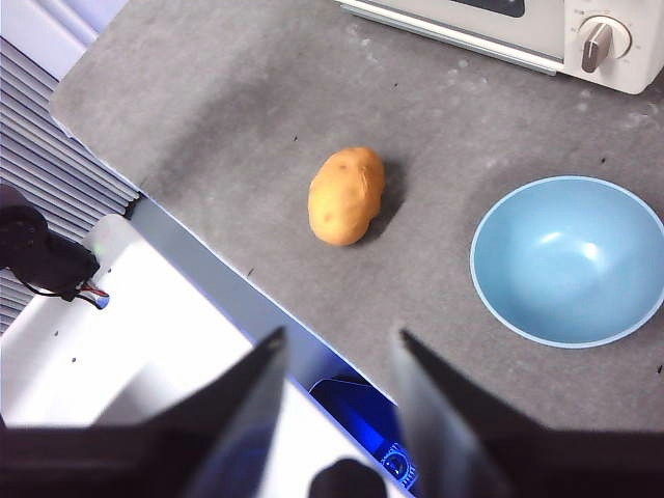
Would a ruler show the potato at (347, 195) as wider than 4.8 cm? (yes/no)
yes

The potato at (347, 195) is how far from the camera? Reply in plain English.
It's roughly 40.0 cm from the lens.

how far the bowl at (568, 259) from the potato at (347, 195)
Reply in plain English.
Roughly 18.2 cm.

